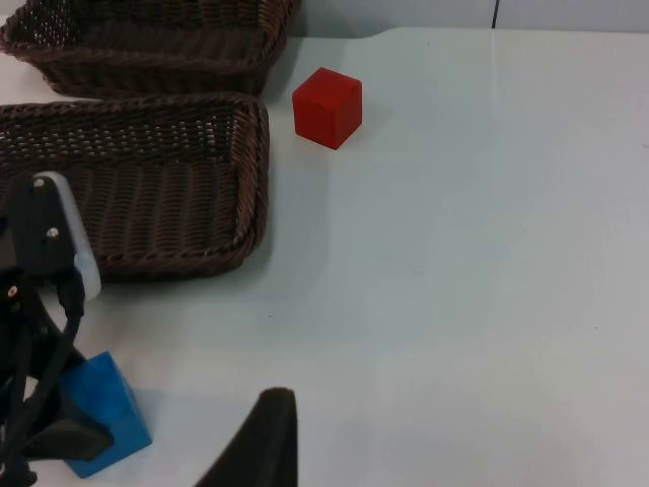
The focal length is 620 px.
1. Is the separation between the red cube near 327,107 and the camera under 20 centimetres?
No
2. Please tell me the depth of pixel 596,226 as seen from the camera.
Roughly 51.2 centimetres
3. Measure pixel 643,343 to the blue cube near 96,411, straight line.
Roughly 36.9 centimetres
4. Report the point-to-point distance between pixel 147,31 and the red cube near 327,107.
Roughly 29.2 centimetres
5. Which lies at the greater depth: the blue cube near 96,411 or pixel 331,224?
Pixel 331,224
